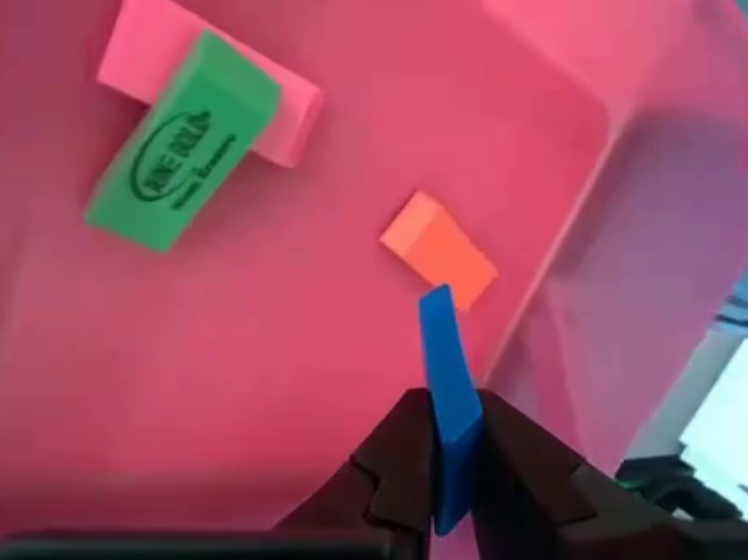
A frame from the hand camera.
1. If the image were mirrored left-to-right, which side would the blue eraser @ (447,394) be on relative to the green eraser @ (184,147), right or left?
left
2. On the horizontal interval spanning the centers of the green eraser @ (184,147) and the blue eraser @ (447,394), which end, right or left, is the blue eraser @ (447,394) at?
right
